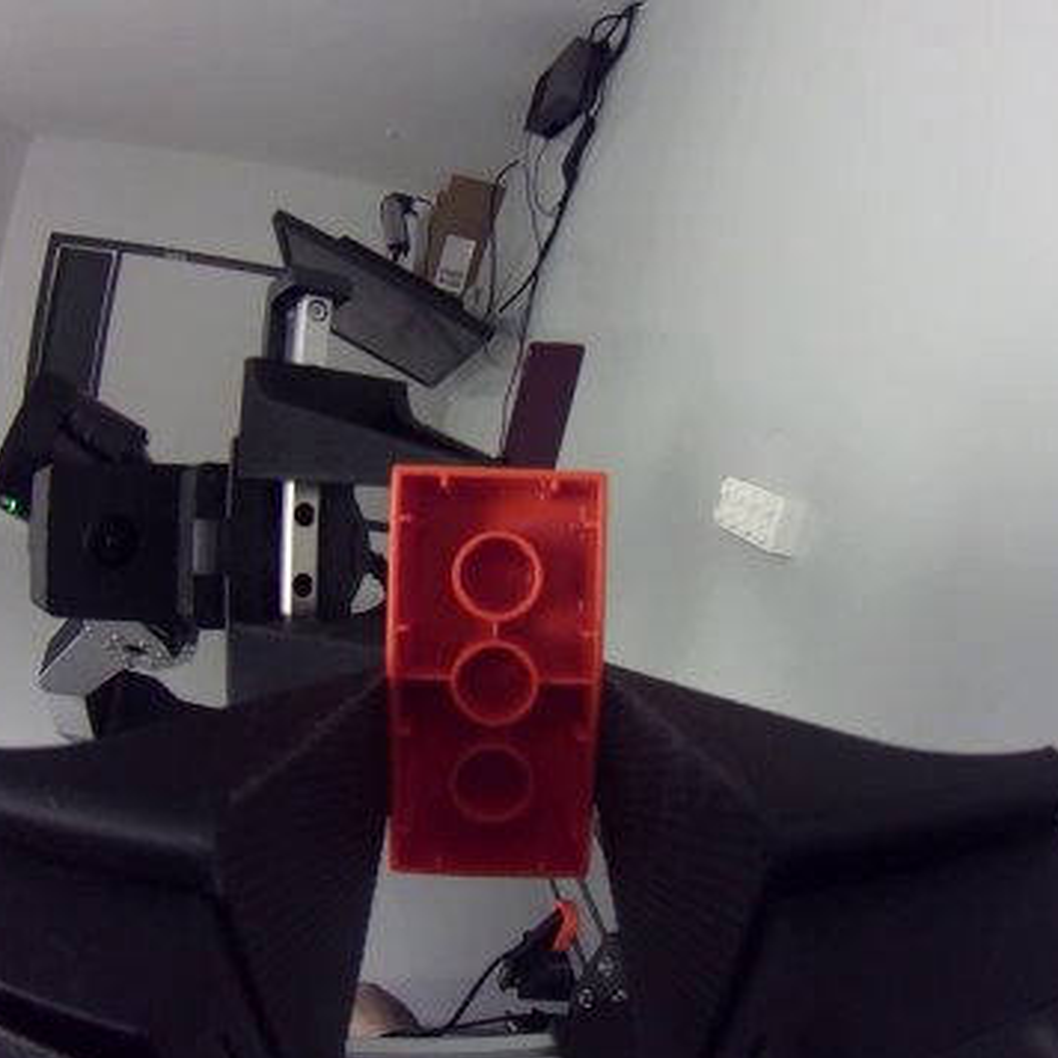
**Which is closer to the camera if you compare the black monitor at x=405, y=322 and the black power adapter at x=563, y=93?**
the black power adapter

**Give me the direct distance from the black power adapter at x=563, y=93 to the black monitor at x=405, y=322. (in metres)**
0.469 metres

